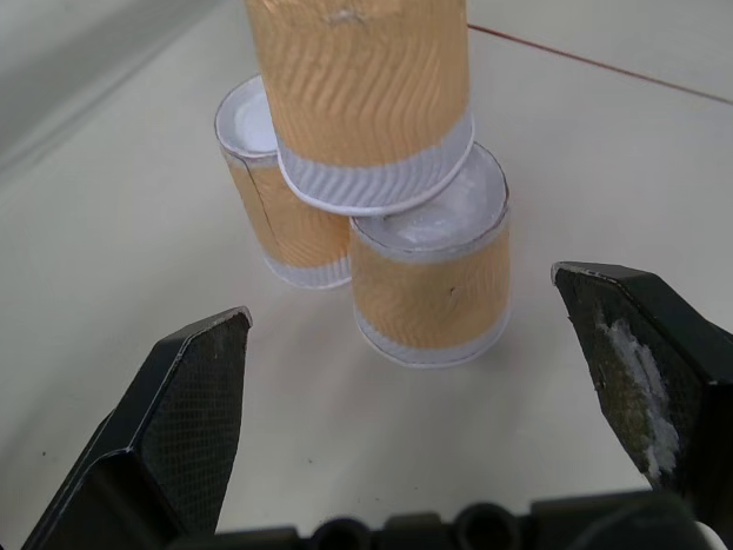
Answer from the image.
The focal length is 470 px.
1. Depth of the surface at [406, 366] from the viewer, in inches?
about 8.4 inches
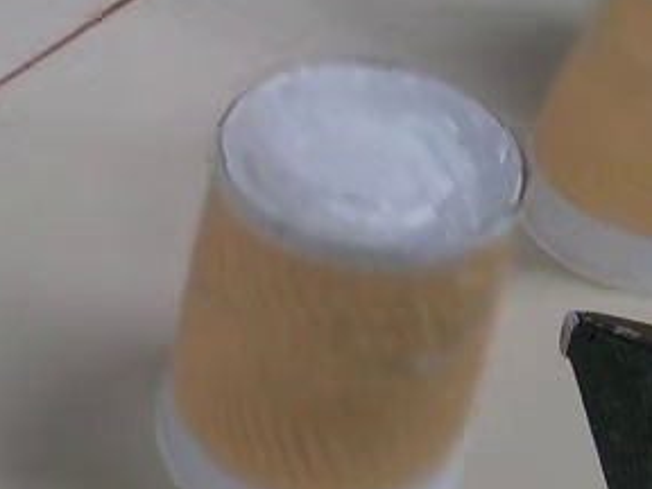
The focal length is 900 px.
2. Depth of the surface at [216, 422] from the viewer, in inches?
about 7.1 inches
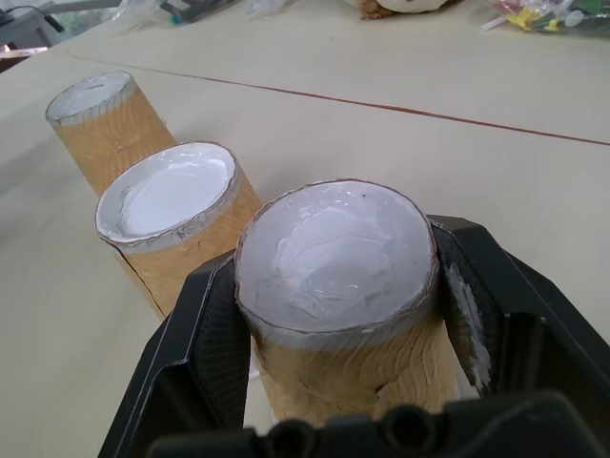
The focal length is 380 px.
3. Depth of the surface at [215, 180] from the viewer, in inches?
about 5.1 inches
